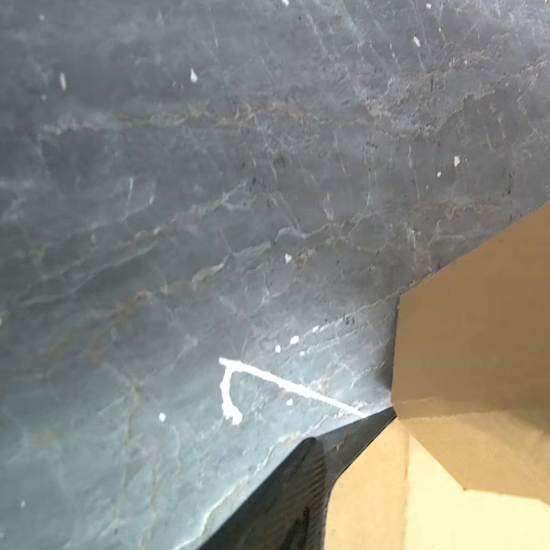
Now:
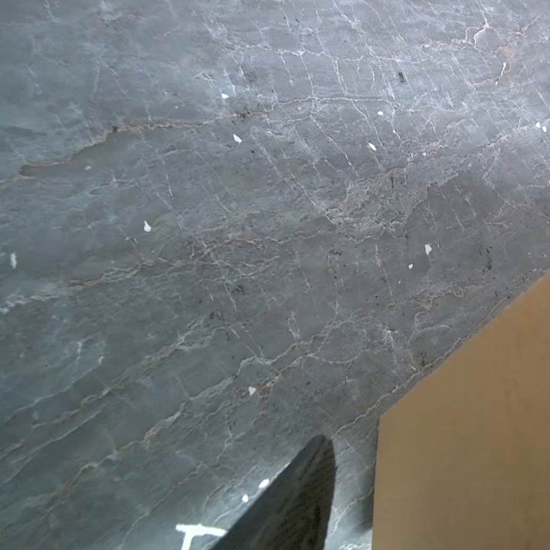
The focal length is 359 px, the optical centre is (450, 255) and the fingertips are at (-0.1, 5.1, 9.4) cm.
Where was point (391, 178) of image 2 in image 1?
[431, 80]
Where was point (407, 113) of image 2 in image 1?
[454, 12]
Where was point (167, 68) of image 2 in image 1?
out of view
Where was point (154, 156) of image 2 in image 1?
out of view
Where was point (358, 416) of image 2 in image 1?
[378, 300]
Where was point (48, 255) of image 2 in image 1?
[97, 83]
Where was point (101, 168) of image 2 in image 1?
[146, 0]
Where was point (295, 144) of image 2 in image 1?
[342, 19]
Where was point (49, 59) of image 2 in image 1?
out of view
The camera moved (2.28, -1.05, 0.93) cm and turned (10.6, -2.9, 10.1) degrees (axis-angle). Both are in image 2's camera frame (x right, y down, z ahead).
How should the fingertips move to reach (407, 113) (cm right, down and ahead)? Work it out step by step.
Same point in image 1: (454, 12)
Lens distortion: small, but non-square pixels can throw off triangulation
Depth ≈ 24.6 cm
Right of the camera ≈ -3.0 cm
Down from the camera ≈ -9.1 cm
From the fingertips = (right, down, depth) − fingertips = (-3.0, -9.1, 24.6) − (-0.1, 5.1, 9.4) = (-2.9, -14.2, 15.2) cm
Would the fingertips close on that exact spot? no
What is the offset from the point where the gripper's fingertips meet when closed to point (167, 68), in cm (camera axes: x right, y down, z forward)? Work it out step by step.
Same point in image 1: out of view, so can't triangulate
Depth ≈ 17.9 cm
Right of the camera ≈ -14.2 cm
Down from the camera ≈ -8.7 cm
From the fingertips = (right, down, depth) − fingertips = (-14.2, -8.7, 17.9) − (-0.1, 5.1, 9.4) = (-14.1, -13.8, 8.5) cm
Would the fingertips close on that exact spot? no
